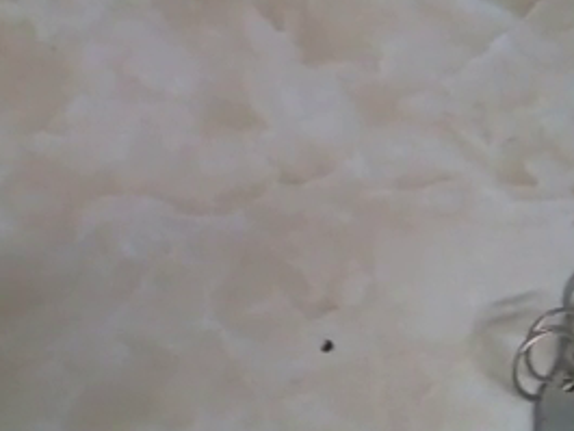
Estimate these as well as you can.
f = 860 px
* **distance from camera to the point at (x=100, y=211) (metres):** 0.259
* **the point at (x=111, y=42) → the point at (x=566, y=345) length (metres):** 0.176
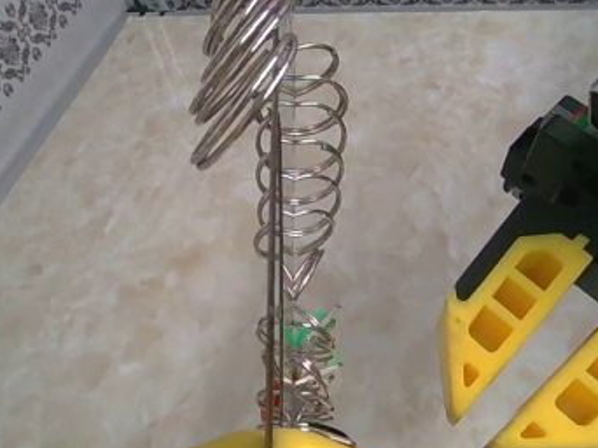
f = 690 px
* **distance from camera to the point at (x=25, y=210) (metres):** 0.635
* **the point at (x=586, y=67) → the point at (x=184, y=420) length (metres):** 0.447
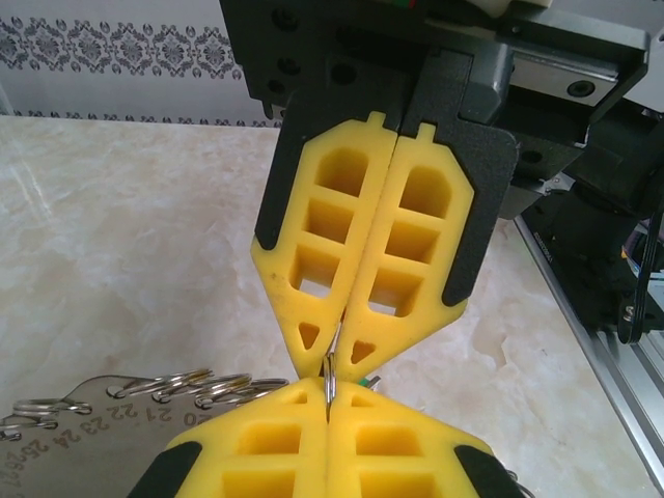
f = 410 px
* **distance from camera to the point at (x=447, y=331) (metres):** 0.327
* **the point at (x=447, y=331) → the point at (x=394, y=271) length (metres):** 0.256
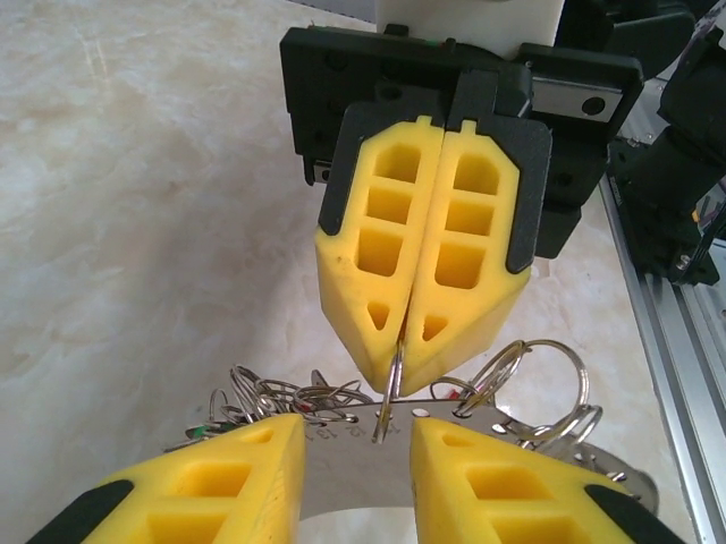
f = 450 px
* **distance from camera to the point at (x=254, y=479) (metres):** 0.066
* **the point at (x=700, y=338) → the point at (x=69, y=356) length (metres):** 0.423
